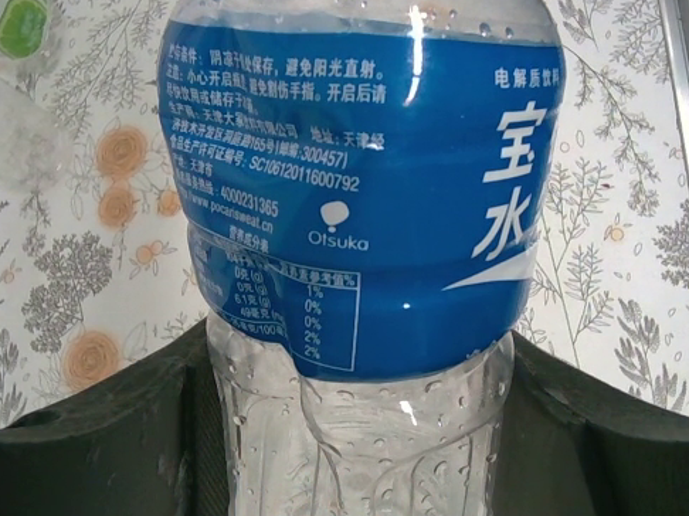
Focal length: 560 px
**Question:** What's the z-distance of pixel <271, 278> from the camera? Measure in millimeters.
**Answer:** 77 mm

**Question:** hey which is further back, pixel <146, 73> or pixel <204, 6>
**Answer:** pixel <146, 73>

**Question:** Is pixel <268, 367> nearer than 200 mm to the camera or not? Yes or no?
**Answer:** yes

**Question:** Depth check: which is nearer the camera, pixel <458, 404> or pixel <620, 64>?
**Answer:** pixel <458, 404>

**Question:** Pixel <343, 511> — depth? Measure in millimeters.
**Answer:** 91 mm

